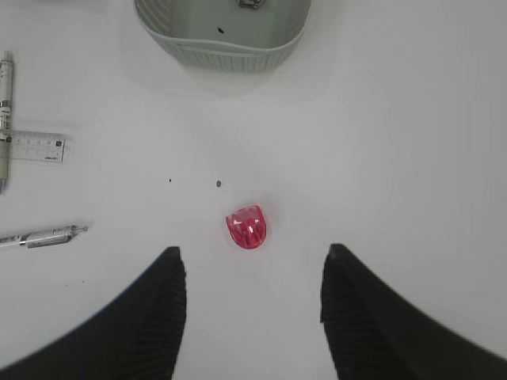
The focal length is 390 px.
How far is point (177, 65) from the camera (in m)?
0.41
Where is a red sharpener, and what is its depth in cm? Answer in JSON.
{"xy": [246, 226], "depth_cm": 38.1}
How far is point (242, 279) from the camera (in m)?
0.39
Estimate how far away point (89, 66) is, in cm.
41.2
